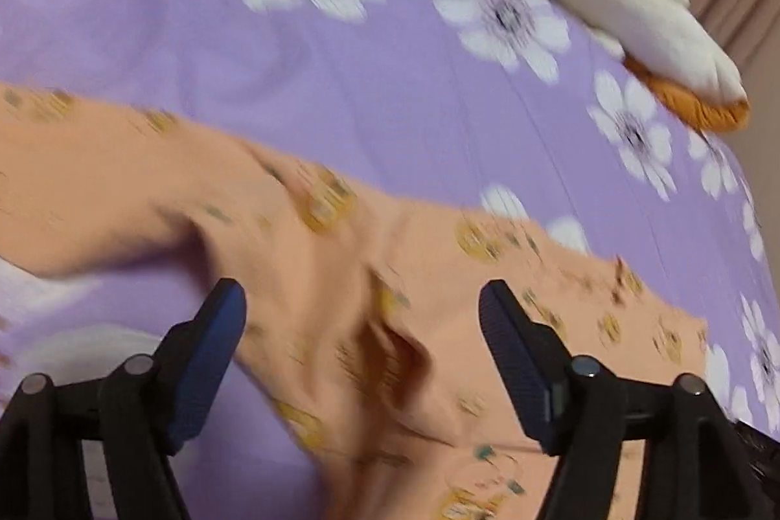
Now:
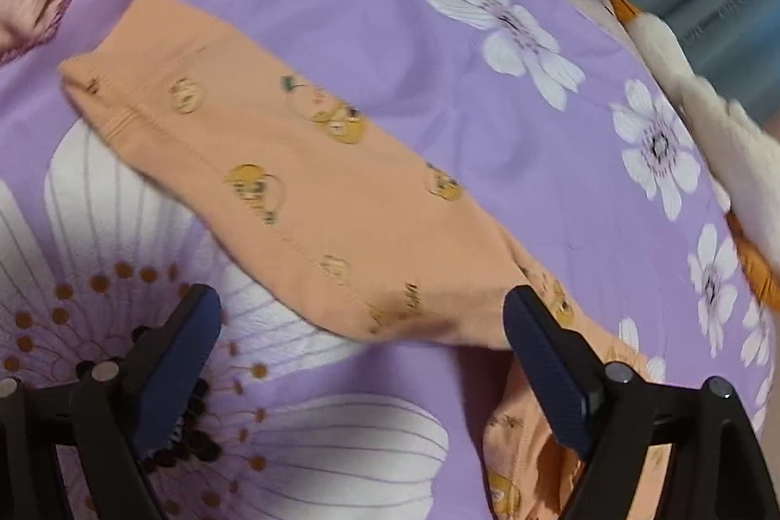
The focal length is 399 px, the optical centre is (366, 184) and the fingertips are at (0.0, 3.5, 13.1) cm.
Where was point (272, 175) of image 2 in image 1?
out of view
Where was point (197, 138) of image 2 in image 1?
out of view
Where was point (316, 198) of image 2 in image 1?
[30, 173]
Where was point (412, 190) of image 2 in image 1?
[121, 136]
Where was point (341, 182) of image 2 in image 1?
[52, 154]
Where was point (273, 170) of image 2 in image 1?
out of view
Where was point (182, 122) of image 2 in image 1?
out of view
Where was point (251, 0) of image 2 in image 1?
out of view
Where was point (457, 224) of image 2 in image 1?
[169, 148]
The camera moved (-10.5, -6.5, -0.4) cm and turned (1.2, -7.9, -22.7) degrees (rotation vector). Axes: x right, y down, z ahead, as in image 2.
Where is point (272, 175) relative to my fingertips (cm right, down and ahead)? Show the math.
Match in image 1: out of view, so can't triangulate
Depth by eye ≈ 15.3 cm
Right of the camera = (x - centre x) * depth / focal length = (272 - 366) * 15.3 / 399 = -3.6 cm
Down from the camera = (y - centre y) * depth / focal length = (175 - 184) * 15.3 / 399 = -0.3 cm
From the fingertips = (right, down, depth) - fingertips = (-3.6, -0.3, 15.3) - (0.0, 3.5, 13.1) = (-3.6, -3.8, 2.2) cm
Between the fingers? no
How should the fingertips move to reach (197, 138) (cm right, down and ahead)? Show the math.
Match in image 1: out of view, so can't triangulate
Depth by eye ≈ 14.0 cm
Right of the camera ≈ -6.3 cm
Down from the camera ≈ -1.7 cm
From the fingertips = (right, down, depth) - fingertips = (-6.3, -1.7, 14.0) - (0.0, 3.5, 13.1) = (-6.3, -5.2, 0.9) cm
Between the fingers? no
